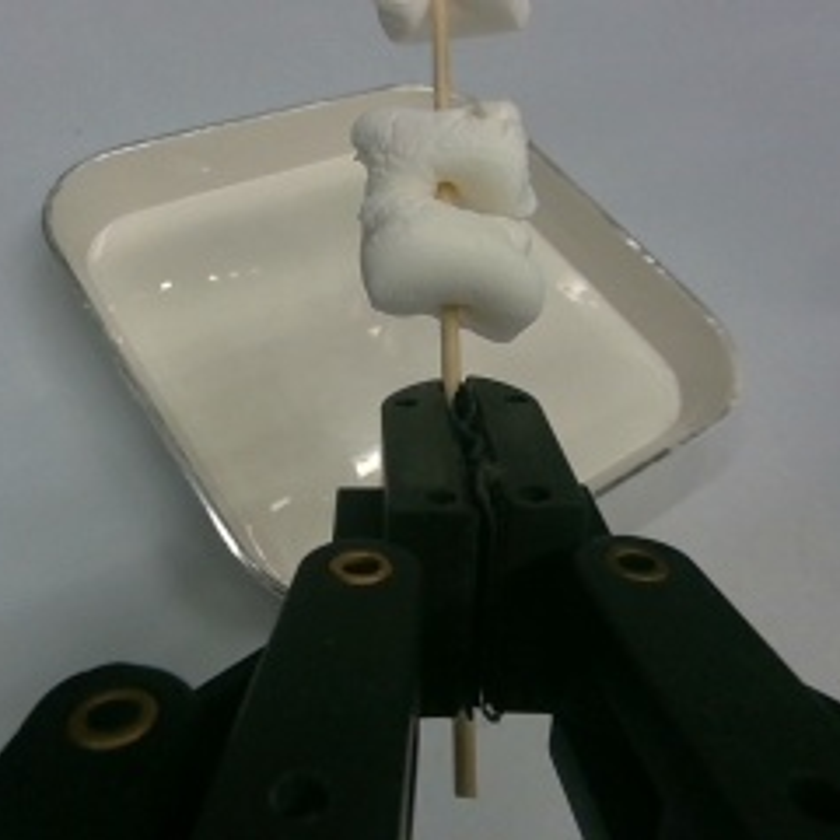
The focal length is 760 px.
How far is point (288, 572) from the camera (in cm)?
16.8
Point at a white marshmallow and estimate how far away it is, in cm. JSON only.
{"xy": [446, 253], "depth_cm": 8.8}
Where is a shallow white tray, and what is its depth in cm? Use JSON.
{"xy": [204, 232], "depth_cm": 22.2}
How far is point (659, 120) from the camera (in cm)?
30.6
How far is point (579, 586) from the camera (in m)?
0.07
